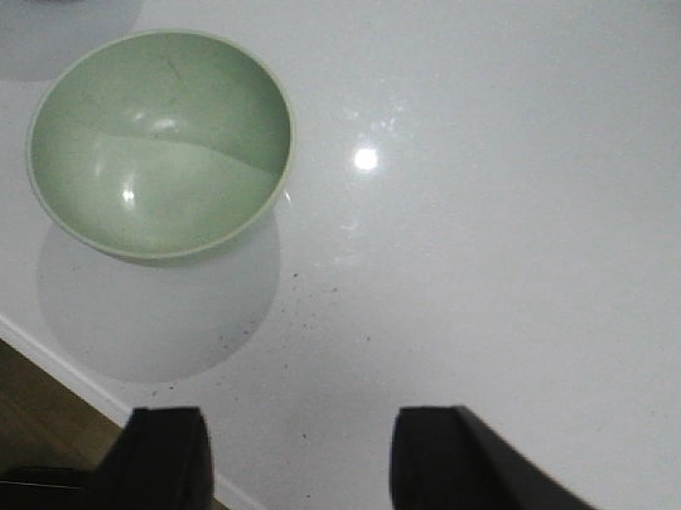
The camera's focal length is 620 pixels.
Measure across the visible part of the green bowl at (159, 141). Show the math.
Actual span ≈ 12.9 cm
Edge pixels: (28, 144), (290, 144)
Apparent span = 290 − 28 = 262 px
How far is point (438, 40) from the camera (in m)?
0.409
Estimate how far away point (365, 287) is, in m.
0.349
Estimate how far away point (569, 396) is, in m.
0.328
